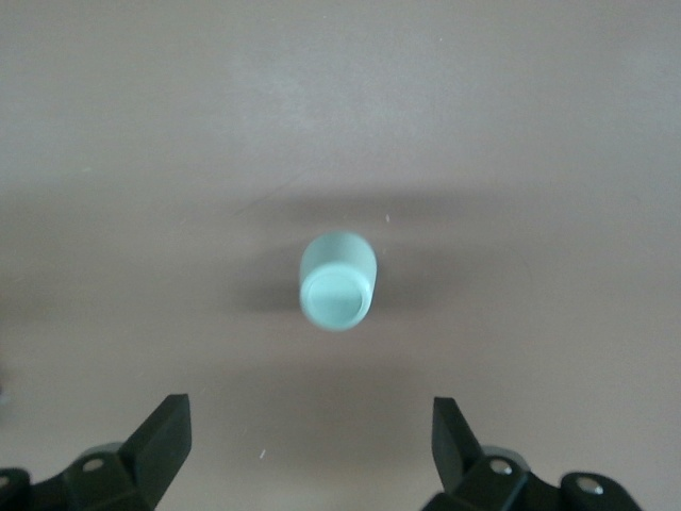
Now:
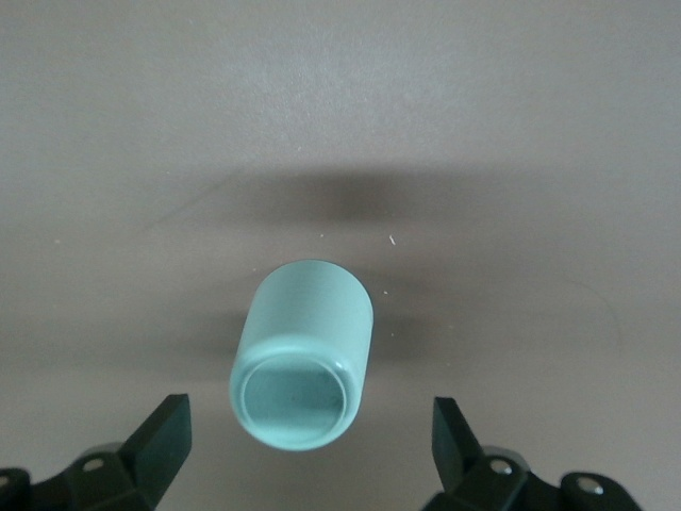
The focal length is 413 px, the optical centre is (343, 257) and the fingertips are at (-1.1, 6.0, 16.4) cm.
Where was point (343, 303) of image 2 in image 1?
[361, 253]
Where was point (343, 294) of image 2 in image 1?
[361, 248]
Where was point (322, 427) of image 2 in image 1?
[349, 312]
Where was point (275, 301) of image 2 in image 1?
[319, 251]
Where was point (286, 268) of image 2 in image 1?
[323, 236]
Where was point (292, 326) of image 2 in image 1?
[331, 258]
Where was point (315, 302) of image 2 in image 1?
[344, 251]
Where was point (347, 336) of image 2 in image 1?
[363, 268]
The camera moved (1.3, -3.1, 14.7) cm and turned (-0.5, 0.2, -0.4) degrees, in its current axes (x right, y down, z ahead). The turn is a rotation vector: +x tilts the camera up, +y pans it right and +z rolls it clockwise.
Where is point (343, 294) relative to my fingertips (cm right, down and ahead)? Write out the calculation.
Same point in image 1: (361, 248)
Lens distortion: small
Corrected for the turn = (361, 248) rotated by (0.5, -0.2, 0.4) degrees = (360, 245)
Disparity in y = 245 - 294 = -49 px
Pixels from centre = 245 - 257 = -12 px
Depth = (focal length * move down - pixels from centre * move ahead) / disparity = (413 * (-3.1) - (-12) * 14.7) / (-49) = (-1280.3 - (-176.4)) / (-49) = -1103.9 / (-49) = 22.5 cm
Right of the camera = (x - centre x) * depth / focal length = (343 - 343) * 22.5 / 413 = 0.0 cm
Down from the camera = (y - centre y) * depth / focal length = (294 - 257) * 22.5 / 413 = 2.0 cm
From the fingertips = (right, down, depth) - fingertips = (0.0, 2.0, 22.5) - (-1.1, 6.0, 16.4) = (1.1, -4.0, 6.1) cm
If I closed now, would that point be between the fingertips? no
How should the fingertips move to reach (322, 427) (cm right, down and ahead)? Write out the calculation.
Same point in image 1: (349, 312)
Lens distortion: small
Corrected for the turn = (349, 312) rotated by (0.5, -0.2, 0.4) degrees = (347, 308)
Disparity in y = 308 - 427 = -119 px
Pixels from centre = 308 - 257 = 51 px
Depth = (focal length * move down - pixels from centre * move ahead) / disparity = (413 * (-3.1) - 51 * 14.7) / (-119) = (-1280.3 - 749.7) / (-119) = -2030 / (-119) = 17.1 cm
Right of the camera = (x - centre x) * depth / focal length = (322 - 343) * 17.1 / 413 = -0.9 cm
Down from the camera = (y - centre y) * depth / focal length = (427 - 257) * 17.1 / 413 = 7.0 cm
From the fingertips = (right, down, depth) - fingertips = (-0.9, 7.0, 17.1) - (-1.1, 6.0, 16.4) = (0.2, 1.0, 0.7) cm
If I closed now, would that point be between the fingertips? maybe
